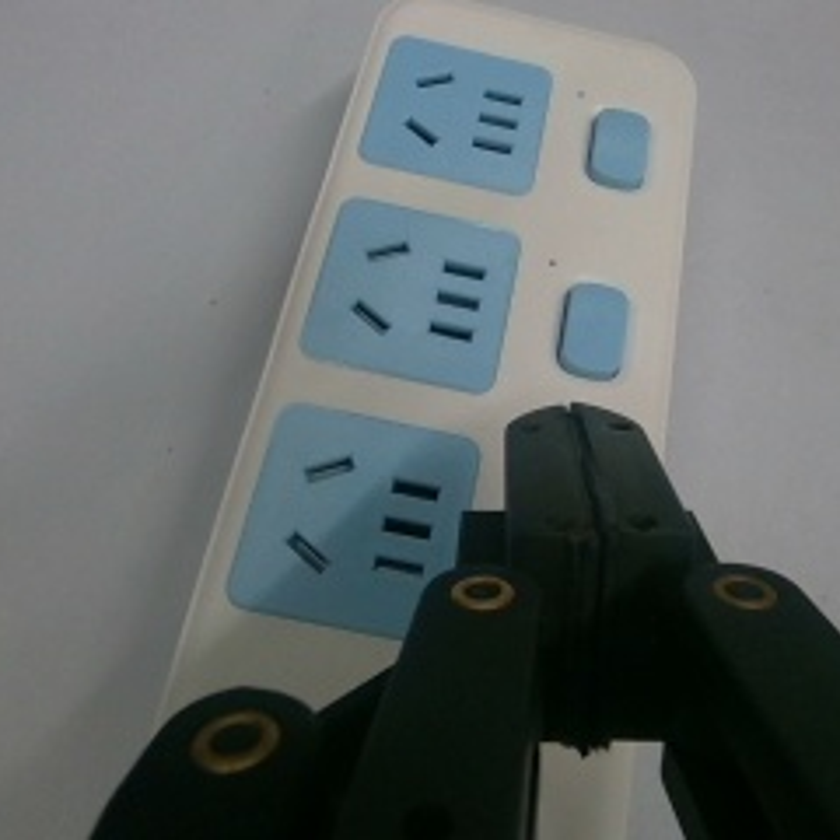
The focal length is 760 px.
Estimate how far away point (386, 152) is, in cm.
14.6
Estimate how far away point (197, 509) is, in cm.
14.9
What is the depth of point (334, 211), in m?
0.141
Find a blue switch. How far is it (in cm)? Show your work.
Position in the image: (624, 131)
Endpoints: (593, 146), (649, 153)
Size in the image = √((649 - 593)² + (153 - 146)²) = 56 px
Real size ≈ 1.1 cm
Distance = focal length · real size / size in the image = 760 · 1.1 / 56 = 14.9 cm
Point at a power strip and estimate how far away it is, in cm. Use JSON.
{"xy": [477, 309], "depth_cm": 13.9}
